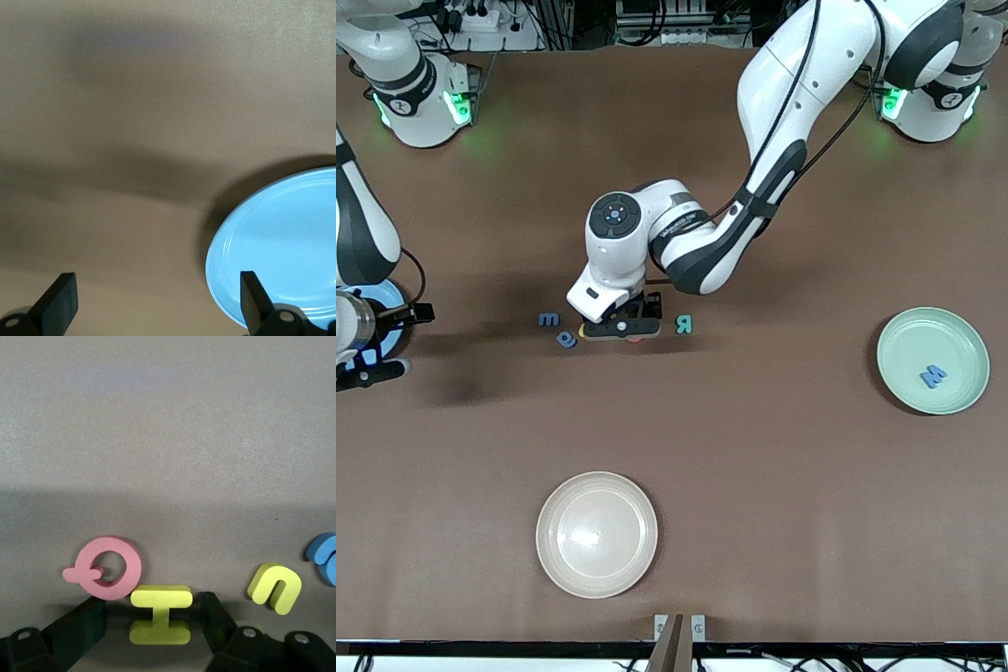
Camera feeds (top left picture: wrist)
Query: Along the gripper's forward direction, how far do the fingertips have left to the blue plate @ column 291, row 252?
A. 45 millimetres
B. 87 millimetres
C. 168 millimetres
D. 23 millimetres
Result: B. 87 millimetres
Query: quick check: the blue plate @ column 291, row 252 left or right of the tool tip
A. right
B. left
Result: A. right
